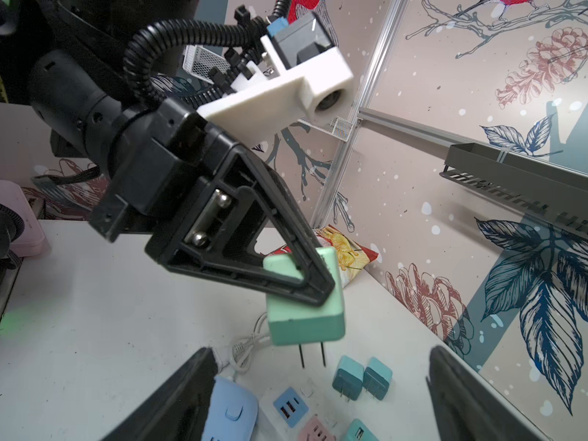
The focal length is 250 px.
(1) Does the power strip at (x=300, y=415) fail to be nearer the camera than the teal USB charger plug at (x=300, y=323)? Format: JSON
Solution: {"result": "yes"}
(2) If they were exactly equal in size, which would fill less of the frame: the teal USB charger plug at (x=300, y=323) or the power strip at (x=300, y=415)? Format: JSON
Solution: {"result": "the power strip"}
